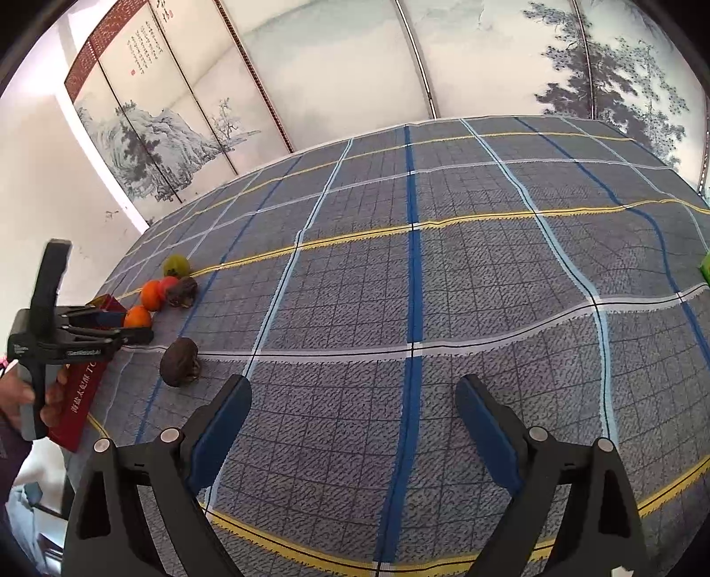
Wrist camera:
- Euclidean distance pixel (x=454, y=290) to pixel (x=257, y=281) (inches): 6.4
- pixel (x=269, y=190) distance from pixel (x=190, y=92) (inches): 42.0
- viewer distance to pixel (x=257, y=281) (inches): 9.0
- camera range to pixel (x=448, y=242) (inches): 7.1
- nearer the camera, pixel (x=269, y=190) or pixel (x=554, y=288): pixel (x=554, y=288)
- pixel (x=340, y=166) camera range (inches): 14.0
